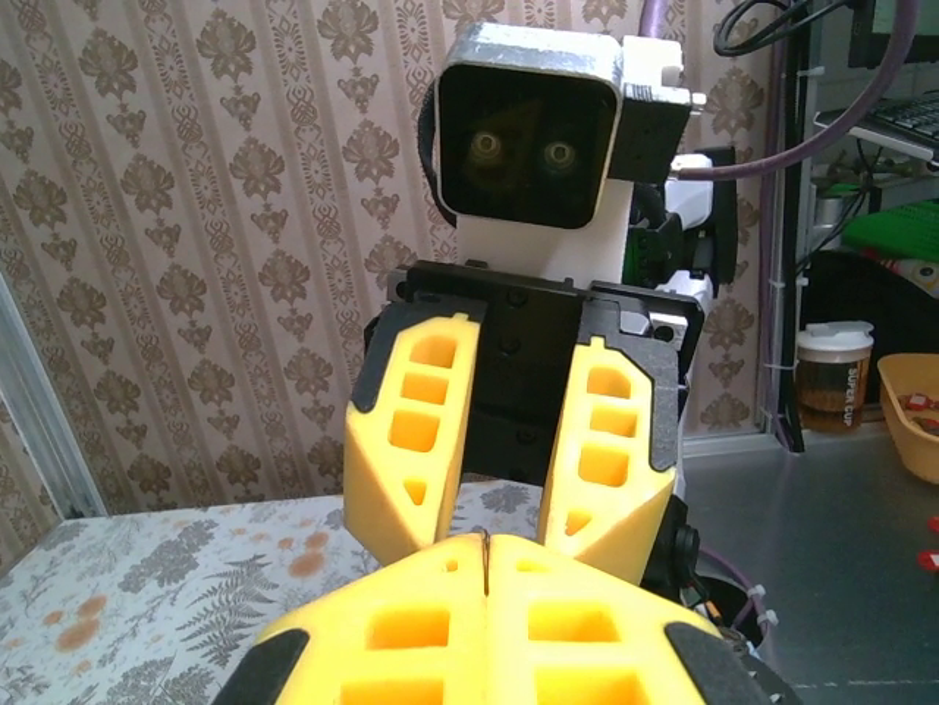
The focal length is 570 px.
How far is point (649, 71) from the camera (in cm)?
13.2
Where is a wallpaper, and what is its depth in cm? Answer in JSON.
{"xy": [213, 191], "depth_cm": 69.8}
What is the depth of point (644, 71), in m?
0.132
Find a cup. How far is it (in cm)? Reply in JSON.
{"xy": [832, 351], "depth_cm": 70.4}
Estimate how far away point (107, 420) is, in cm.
82.5
